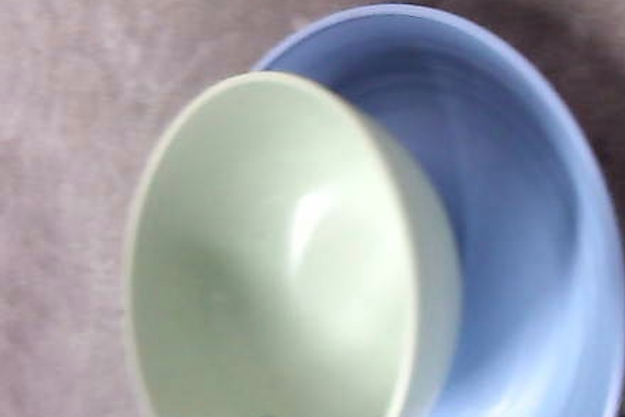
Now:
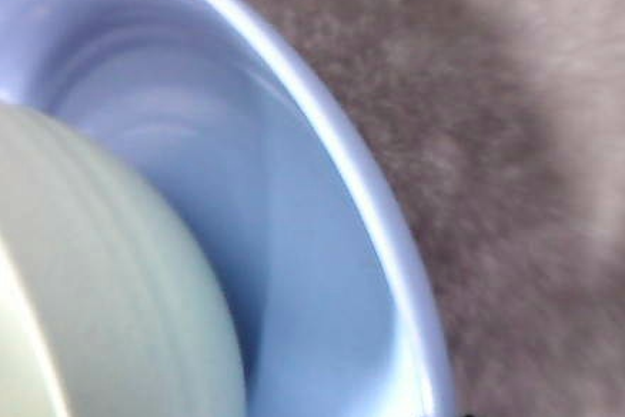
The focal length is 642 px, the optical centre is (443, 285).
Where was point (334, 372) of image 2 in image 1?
[264, 243]
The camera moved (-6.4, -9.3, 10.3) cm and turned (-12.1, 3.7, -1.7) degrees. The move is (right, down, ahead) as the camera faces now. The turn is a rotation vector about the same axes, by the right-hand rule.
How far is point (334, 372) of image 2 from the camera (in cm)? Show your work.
Match in image 1: (264, 243)
Lens distortion: small
Corrected for the turn = (264, 243) rotated by (12.1, -3.7, 1.7) degrees = (214, 94)
Parallax in y = 94 - 372 = -278 px
Pixels from centre = 94 - 285 = -191 px
Depth = (focal length * move down - pixels from centre * move ahead) / parallax = (642 * (-9.3) - (-191) * 10.3) / (-278) = (-5970.6 - (-1967.3)) / (-278) = -4003.3 / (-278) = 14.4 cm
